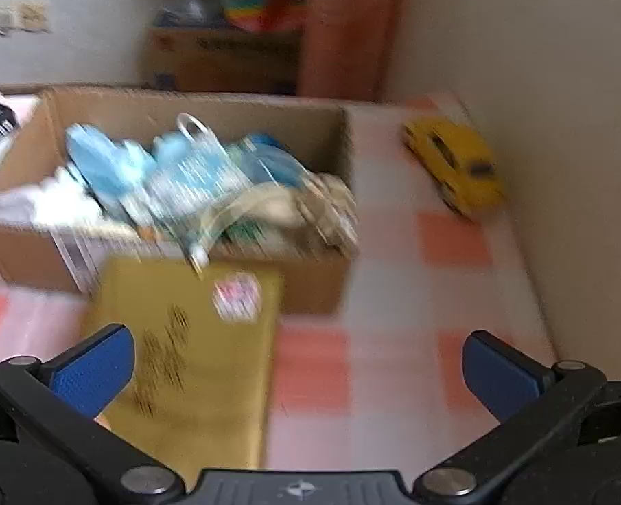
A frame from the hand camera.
Question: Can you tell me whether the gold tissue pack near <195, 361> or the cardboard box near <37, 251> is closer to the camera?
Answer: It's the gold tissue pack.

Question: Can you tell me whether the point at <81, 212> or the point at <512, 58> is closer to the camera?
Answer: It's the point at <81, 212>.

Question: Can you tell me whether the point at <47, 286> or the point at <38, 21> is closer to the camera?
Answer: It's the point at <47, 286>.

Question: Can you tell me whether the point at <553, 389> or the point at <486, 11> is closer to the camera?
Answer: It's the point at <553, 389>.

Question: Camera distance of the point at <423, 424>? Round it.
Answer: The camera is 27 cm from the point at <423, 424>.

Question: If I drew a straight line from the gold tissue pack near <195, 361> to the cardboard box near <37, 251>, how long would it be? Round it.
Answer: Around 13 cm, point to point.

